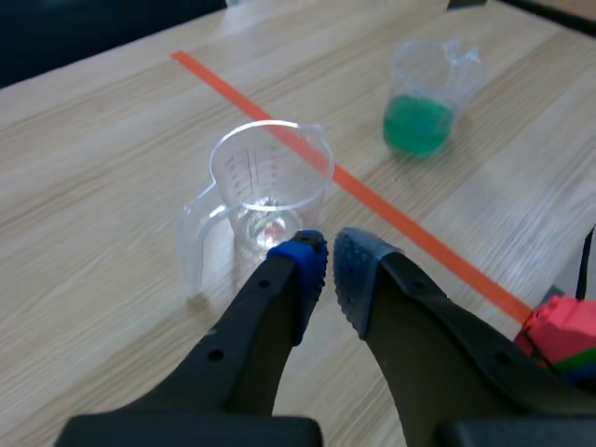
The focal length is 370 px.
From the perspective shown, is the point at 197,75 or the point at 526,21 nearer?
the point at 197,75

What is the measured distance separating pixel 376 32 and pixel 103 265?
0.51m

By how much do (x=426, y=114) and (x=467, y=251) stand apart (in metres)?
0.14

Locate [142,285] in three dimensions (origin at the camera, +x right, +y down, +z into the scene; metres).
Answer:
(-0.132, 0.045, 0.302)

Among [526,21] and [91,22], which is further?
[526,21]

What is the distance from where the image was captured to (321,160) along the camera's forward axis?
11.58 inches

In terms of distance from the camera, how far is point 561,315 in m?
0.27

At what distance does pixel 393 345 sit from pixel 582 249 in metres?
0.35

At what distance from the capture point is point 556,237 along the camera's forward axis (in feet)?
1.15

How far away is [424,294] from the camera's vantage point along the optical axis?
8.3 cm

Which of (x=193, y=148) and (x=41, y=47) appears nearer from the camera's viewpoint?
(x=193, y=148)

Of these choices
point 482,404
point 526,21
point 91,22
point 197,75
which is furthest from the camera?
point 526,21

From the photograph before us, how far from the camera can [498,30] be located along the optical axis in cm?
58.5

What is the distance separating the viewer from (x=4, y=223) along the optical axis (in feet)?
1.09

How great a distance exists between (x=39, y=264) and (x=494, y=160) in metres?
0.47

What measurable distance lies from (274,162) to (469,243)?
19.6 cm

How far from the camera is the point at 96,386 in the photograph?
256 millimetres

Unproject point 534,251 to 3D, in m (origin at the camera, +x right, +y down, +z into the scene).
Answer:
(0.218, 0.019, 0.339)

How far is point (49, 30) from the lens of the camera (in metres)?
0.48

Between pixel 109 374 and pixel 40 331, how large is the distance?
0.223 feet

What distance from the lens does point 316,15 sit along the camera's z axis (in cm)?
59.1

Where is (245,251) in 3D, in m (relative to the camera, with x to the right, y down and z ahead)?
(-0.049, 0.018, 0.325)

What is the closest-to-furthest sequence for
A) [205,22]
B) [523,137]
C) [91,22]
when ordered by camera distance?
[523,137]
[91,22]
[205,22]
